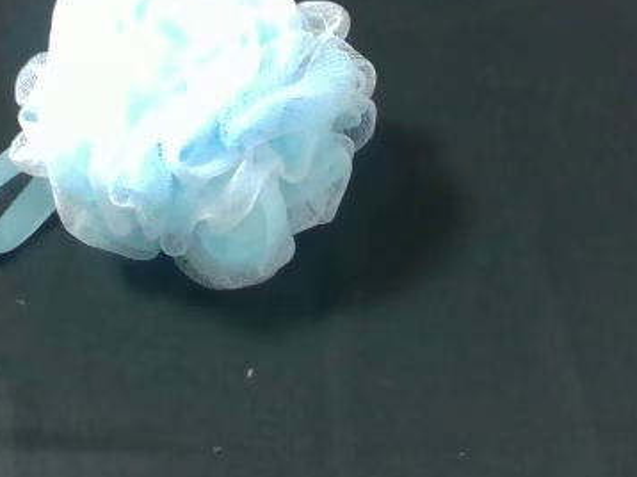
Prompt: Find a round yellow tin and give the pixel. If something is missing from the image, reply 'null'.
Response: null

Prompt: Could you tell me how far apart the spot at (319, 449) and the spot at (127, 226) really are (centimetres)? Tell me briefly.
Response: 12.1 cm or so.

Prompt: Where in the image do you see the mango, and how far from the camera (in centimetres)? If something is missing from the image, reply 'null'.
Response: null

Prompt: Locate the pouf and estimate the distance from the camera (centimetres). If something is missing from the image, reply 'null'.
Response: (196, 118), 42.6 cm

